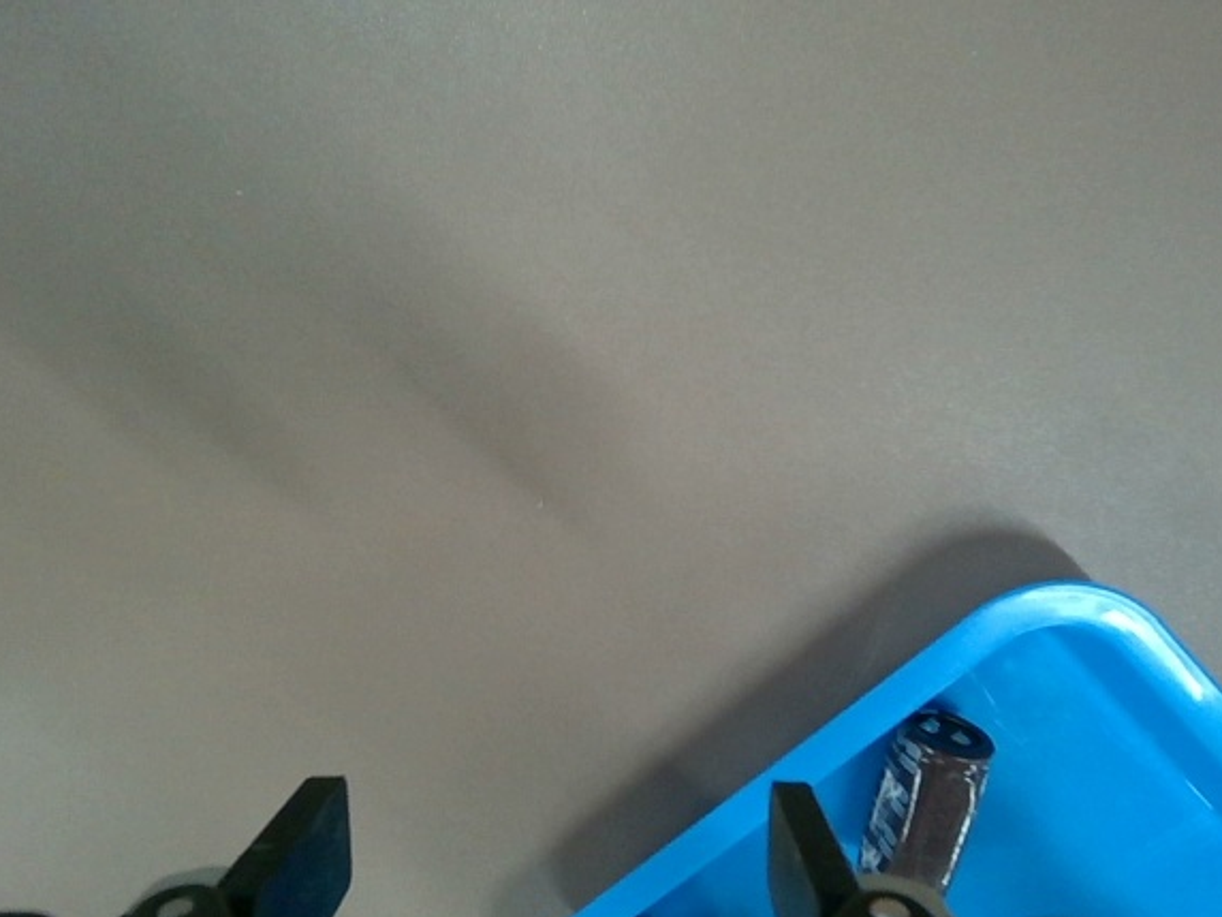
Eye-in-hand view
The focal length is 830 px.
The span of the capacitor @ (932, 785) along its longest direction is 54 mm.
